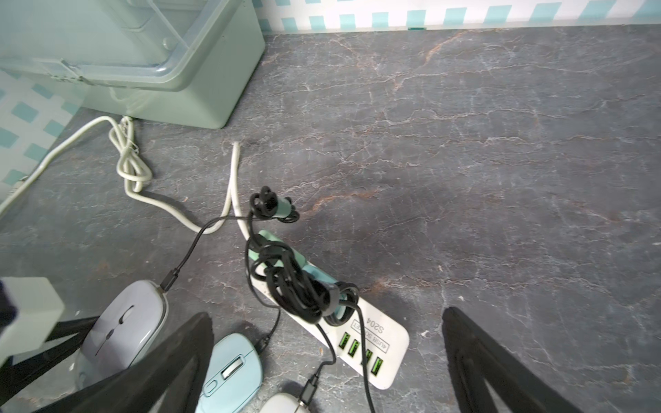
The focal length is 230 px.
What horizontal-and-vertical displacement aligns the gripper with the strip @ (397, 343)?
Move the gripper 6.1 cm right and 10.2 cm down.
How far ahead of the fingertips, in the direction they point, is the strip @ (397, 343)?
About 6.3 cm, forward only.
